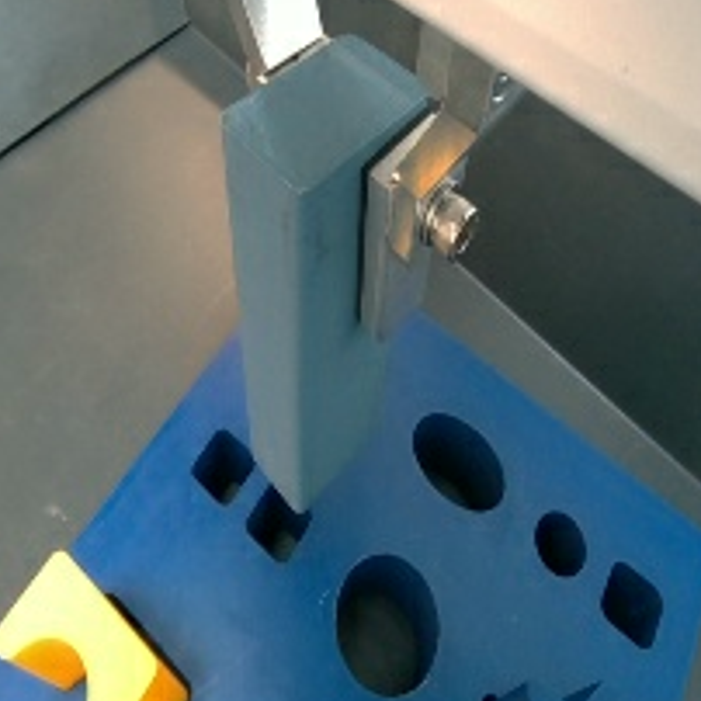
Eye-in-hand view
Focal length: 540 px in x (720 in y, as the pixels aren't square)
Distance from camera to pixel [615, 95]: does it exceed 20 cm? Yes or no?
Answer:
No
